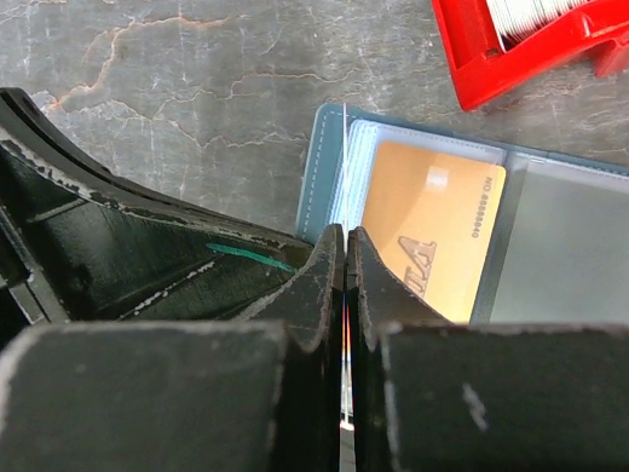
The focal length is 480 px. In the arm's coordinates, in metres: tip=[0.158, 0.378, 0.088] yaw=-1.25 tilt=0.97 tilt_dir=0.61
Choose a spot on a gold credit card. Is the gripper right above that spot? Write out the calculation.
Gold credit card: at (433, 202)
Going straight down, the gripper lands at: (385, 230)
Gap right in the image ≈ 0.017 m
Gap up in the image ≈ 0.010 m
Image right, in the arm's axes = (cos(yaw), sin(yaw)) = (cos(-1.25), sin(-1.25)) = (0.315, -0.949)
Image up, in the arm's axes = (-sin(yaw), cos(yaw)) = (0.949, 0.315)
Move = gap right * image right + gap up * image up = 0.017 * (0.315, -0.949) + 0.010 * (0.949, 0.315) = (0.015, -0.013) m
New position = tip + move = (0.158, 0.378) + (0.015, -0.013) = (0.173, 0.365) m
Length of the move = sqrt(0.015^2 + (-0.013)^2) = 0.01985 m
Lined up (within 0.02 m)? 0.01985 < 0.02, so yes
